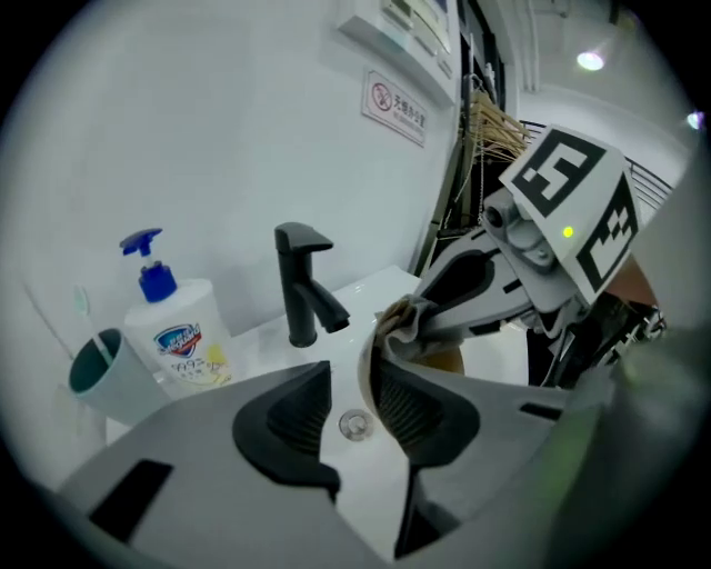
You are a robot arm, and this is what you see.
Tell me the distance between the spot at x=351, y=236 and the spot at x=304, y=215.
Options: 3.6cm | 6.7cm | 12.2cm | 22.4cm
12.2cm
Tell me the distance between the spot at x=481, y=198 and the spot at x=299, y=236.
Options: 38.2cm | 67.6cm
67.6cm
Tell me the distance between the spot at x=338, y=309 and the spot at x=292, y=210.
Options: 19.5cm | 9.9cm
19.5cm
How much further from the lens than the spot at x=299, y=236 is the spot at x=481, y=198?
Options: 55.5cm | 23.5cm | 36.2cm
36.2cm
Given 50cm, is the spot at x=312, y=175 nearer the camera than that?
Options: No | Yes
Yes
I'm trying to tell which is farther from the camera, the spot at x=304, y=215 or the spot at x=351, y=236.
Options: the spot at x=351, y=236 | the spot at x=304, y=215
the spot at x=351, y=236
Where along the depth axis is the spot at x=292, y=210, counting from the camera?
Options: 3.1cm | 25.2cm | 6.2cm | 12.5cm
25.2cm
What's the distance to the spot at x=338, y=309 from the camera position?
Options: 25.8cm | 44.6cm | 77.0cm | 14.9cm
14.9cm
